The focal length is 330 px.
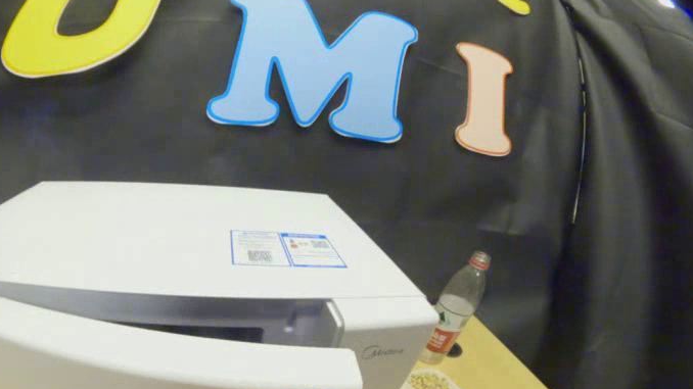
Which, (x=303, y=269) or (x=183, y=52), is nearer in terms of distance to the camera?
(x=303, y=269)

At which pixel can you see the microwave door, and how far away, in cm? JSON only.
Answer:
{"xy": [123, 378], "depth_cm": 9.7}

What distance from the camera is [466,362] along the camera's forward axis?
50.3cm

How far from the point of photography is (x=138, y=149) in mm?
424

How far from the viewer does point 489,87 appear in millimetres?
658

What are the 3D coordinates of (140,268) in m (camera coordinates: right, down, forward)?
(-0.139, 0.052, 0.184)

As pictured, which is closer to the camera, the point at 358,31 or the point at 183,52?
the point at 183,52

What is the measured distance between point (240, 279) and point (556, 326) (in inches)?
36.07

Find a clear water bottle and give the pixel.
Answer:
(457, 306)

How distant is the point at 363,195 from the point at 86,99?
19.91 inches

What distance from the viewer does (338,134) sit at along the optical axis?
0.548m

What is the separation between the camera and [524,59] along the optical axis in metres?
0.704

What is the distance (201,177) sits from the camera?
0.476m

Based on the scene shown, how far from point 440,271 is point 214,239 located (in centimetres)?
55.6

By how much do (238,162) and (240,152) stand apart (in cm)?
1.9

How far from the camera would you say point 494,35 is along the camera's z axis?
661 mm

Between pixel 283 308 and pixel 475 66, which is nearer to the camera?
pixel 283 308

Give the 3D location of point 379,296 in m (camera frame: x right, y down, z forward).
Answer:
(0.025, 0.080, 0.219)

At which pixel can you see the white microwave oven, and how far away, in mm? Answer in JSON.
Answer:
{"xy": [153, 235], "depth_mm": 237}

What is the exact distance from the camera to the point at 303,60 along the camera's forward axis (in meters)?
0.499
